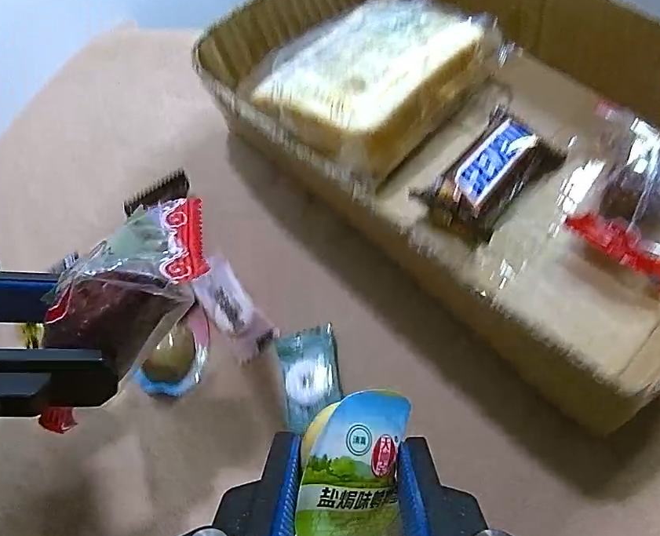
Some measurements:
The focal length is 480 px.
The distance from the boxed chocolate bar located at x=494, y=165 to the green-labelled jelly cup located at x=353, y=491 is 14.4 centimetres.
Along the camera's viewing axis, point x=152, y=44 is 37.5 centimetres out.
In this image, the depth of the red seal located at x=626, y=246 is roughly 16.4 centimetres.
The segment joining the wrapped bread slice pack located at x=381, y=67 and the teal candy wrapper located at x=310, y=373 has a length of 14.4 centimetres.
Point x=548, y=229 appears at a camera distance of 19.3 centimetres.
